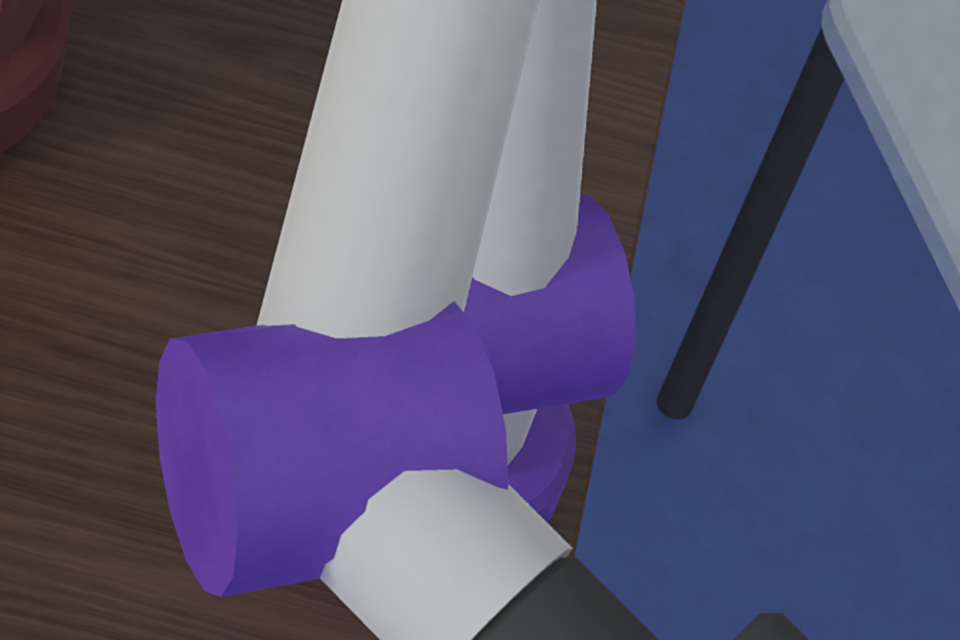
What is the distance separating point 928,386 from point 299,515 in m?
1.648

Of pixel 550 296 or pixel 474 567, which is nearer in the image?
pixel 474 567

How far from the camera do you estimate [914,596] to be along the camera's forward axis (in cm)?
235.5

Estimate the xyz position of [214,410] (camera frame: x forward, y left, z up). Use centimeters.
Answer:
(87.4, 7.3, -2.5)

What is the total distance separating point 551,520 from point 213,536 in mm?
332

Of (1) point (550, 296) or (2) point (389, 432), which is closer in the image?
(2) point (389, 432)

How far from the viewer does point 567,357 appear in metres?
1.109

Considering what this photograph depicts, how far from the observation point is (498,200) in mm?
1078

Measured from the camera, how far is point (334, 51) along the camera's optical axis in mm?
943

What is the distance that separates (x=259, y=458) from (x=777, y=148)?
4.352ft

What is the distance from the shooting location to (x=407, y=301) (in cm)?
90.4

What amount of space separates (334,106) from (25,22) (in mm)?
327

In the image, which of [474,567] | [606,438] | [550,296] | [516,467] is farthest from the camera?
[606,438]

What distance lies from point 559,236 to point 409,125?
0.188m

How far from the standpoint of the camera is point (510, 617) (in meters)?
0.878

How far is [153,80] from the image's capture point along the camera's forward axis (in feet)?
4.256

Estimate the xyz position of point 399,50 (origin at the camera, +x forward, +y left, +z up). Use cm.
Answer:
(92.5, 2.3, 7.8)

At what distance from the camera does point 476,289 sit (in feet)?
3.587

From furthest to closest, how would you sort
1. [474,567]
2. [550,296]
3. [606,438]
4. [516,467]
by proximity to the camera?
[606,438]
[516,467]
[550,296]
[474,567]

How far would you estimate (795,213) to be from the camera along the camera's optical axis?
2.553m

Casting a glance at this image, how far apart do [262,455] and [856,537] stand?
154.8 centimetres

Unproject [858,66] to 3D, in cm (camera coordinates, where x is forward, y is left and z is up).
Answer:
(202.5, -24.0, 16.0)
